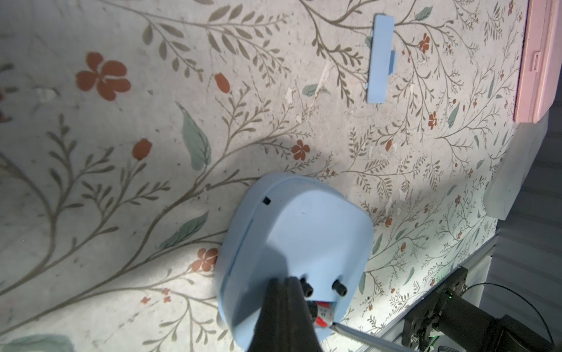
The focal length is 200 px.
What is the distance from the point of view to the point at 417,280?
279 millimetres

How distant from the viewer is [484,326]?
275 millimetres

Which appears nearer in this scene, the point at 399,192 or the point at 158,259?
the point at 158,259

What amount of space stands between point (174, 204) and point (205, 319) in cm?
7.3

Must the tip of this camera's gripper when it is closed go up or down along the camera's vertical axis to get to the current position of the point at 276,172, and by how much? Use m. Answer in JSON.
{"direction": "up", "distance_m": 0.053}

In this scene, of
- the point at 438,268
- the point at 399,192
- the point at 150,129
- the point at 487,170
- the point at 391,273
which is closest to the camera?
the point at 150,129

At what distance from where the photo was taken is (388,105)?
171mm

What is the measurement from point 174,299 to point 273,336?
0.077m

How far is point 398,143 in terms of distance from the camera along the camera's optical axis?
0.619 feet

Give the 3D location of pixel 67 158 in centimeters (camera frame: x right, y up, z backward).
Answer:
(-8.4, 0.6, -7.8)

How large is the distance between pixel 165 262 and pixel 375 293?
226 mm

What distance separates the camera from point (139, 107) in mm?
86

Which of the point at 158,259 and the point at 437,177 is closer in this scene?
the point at 158,259

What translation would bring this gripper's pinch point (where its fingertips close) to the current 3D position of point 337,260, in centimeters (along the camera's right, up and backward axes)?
(3.2, 0.6, -1.5)

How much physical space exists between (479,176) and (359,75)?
12.84 inches

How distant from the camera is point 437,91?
207mm

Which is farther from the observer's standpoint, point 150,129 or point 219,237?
point 219,237

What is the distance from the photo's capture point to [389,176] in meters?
0.193

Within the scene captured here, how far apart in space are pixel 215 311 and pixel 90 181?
97mm

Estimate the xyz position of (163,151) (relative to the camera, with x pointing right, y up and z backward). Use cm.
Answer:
(-5.5, 1.1, -9.3)

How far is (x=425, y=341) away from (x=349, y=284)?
12.06 inches

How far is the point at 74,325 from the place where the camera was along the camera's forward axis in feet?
0.293

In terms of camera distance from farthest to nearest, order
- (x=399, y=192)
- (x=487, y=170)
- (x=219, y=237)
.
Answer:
(x=487, y=170), (x=399, y=192), (x=219, y=237)

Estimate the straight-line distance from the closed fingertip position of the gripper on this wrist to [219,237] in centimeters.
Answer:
4.5

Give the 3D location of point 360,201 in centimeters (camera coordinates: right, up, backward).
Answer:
(7.2, -2.1, -17.7)

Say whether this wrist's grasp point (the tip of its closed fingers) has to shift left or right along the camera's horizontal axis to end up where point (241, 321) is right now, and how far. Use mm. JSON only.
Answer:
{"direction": "left", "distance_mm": 18}

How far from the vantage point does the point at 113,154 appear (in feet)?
0.277
